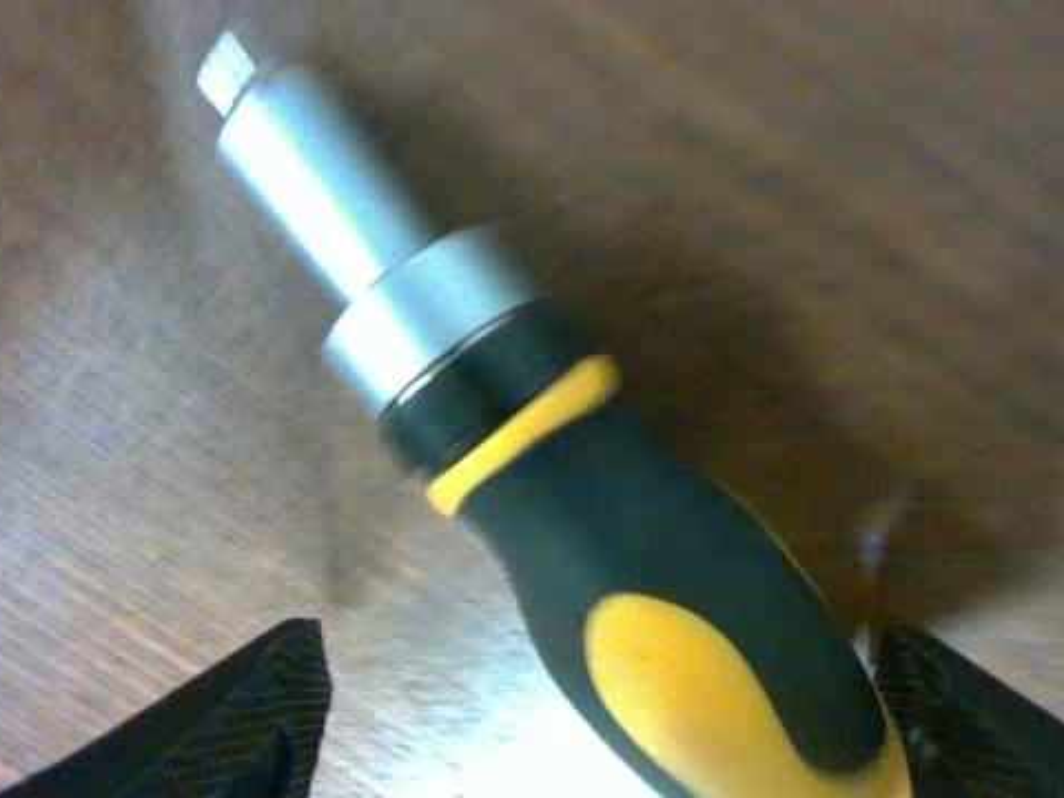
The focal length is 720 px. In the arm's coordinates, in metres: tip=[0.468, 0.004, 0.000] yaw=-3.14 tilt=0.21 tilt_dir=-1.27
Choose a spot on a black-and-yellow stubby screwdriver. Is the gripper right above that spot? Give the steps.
Black-and-yellow stubby screwdriver: pixel (701, 661)
Spot straight below the gripper: (597, 660)
Offset right in the image ≈ 0.012 m
Offset up in the image ≈ 0.013 m
Image right, in the arm's axes = (cos(yaw), sin(yaw)) = (cos(-3.14), sin(-3.14)) = (-1.000, -0.002)
Image up, in the arm's axes = (-sin(yaw), cos(yaw)) = (0.002, -1.000)
Move = offset right × image right + offset up × image up = 0.012 × (-1.000, -0.002) + 0.013 × (0.002, -1.000) = (-0.012, -0.013) m
Goal = tip + move = (0.468, 0.004) + (-0.012, -0.013) = (0.456, -0.009) m
Distance to move = √((-0.012)² + (-0.013)²) = 0.018 m
Lined up (within 0.02 m)? 0.018 < 0.02, so yes
